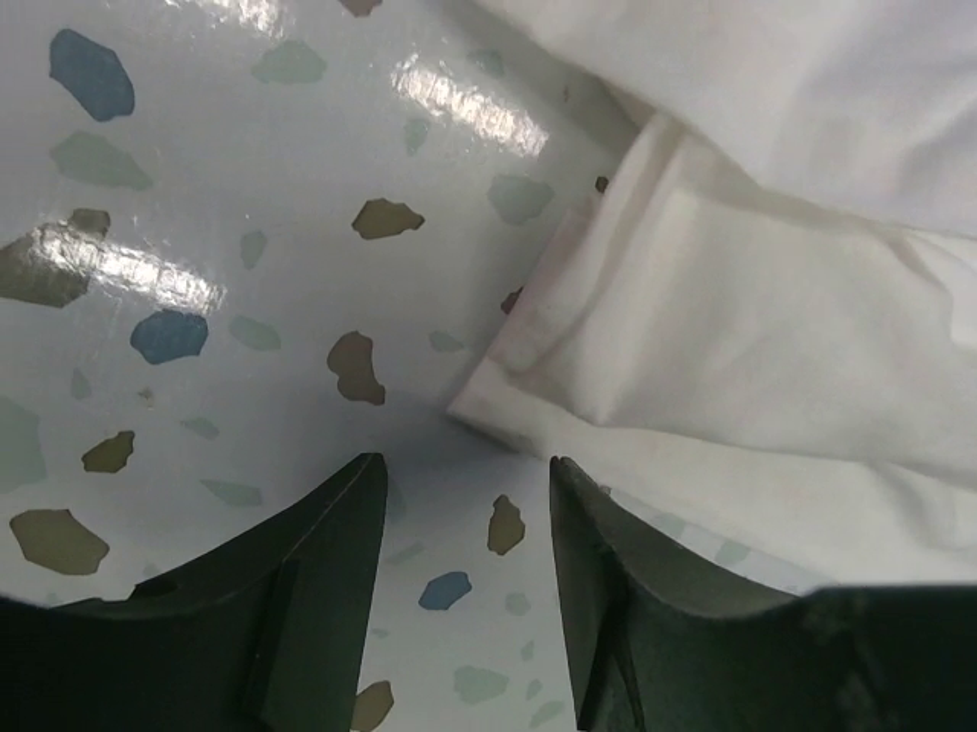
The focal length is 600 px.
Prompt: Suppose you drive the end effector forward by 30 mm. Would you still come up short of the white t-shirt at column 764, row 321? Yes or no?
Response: no

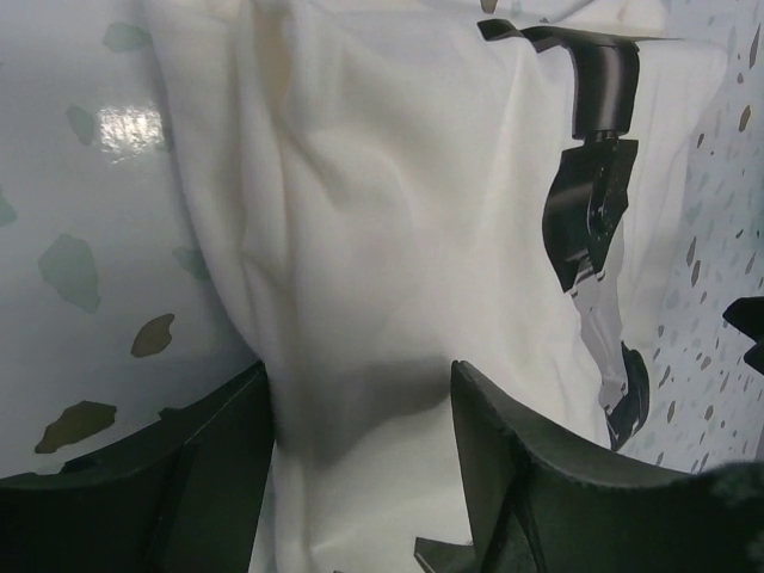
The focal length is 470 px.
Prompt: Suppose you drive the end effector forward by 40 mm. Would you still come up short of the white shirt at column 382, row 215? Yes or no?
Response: no

